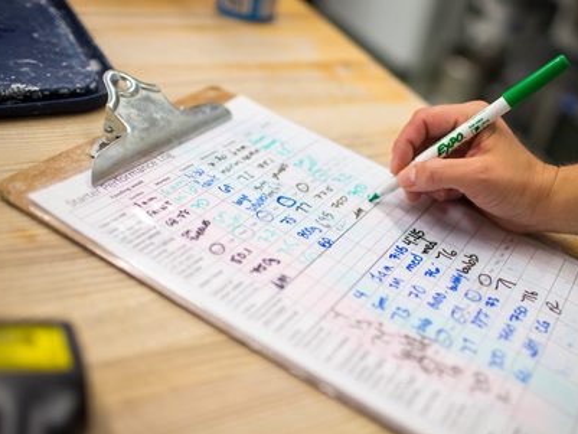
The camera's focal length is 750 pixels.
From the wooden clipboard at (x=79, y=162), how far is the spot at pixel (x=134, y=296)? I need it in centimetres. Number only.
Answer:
9.4
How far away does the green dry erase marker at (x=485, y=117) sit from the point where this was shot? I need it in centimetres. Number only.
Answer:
40.8
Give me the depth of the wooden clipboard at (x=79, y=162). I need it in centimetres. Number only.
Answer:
38.2
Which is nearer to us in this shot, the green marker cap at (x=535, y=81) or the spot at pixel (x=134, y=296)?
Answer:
spot at pixel (x=134, y=296)
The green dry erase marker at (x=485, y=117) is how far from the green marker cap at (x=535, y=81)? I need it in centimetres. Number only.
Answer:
3.4
